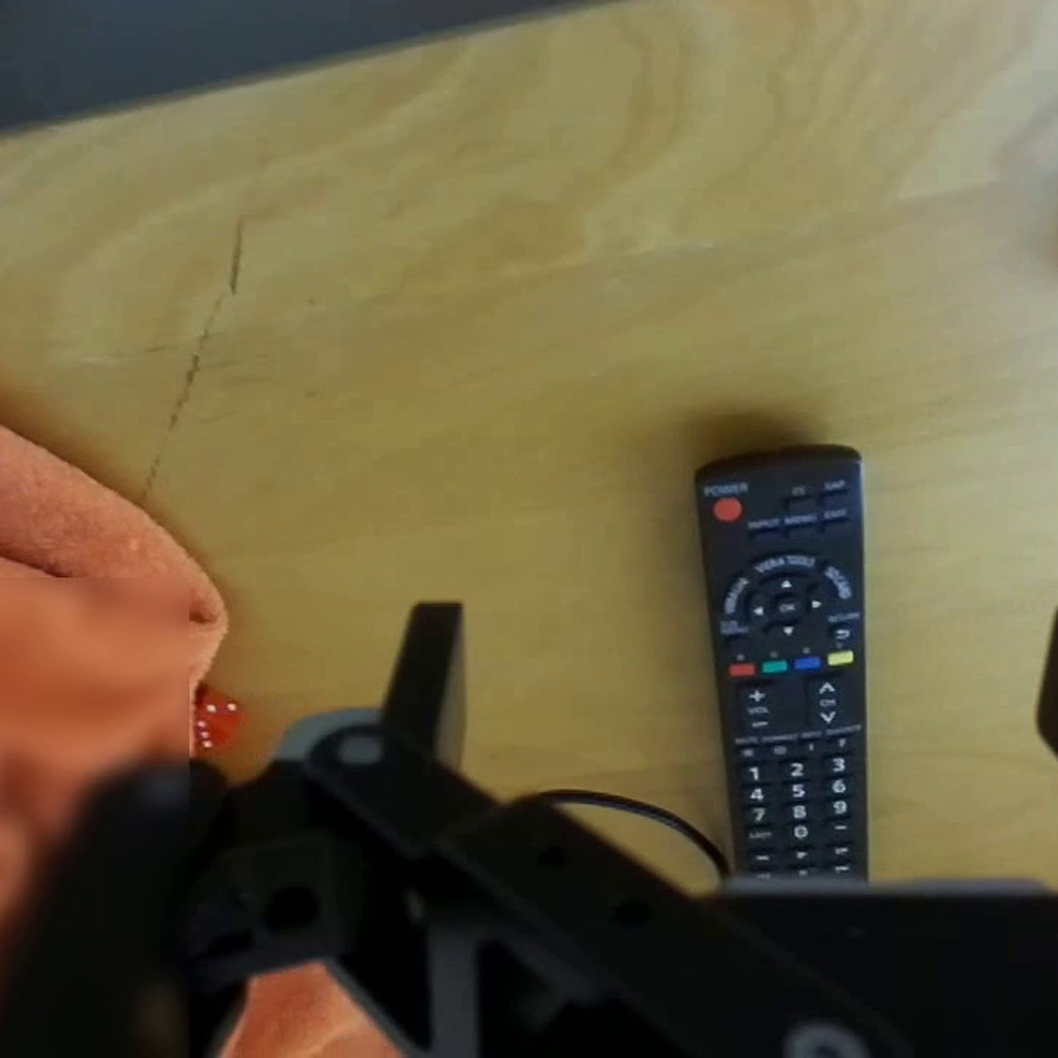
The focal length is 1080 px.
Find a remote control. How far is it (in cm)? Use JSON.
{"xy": [776, 497], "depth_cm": 32.2}
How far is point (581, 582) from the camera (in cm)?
37.0
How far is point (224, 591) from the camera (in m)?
0.375
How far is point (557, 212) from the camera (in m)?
0.302
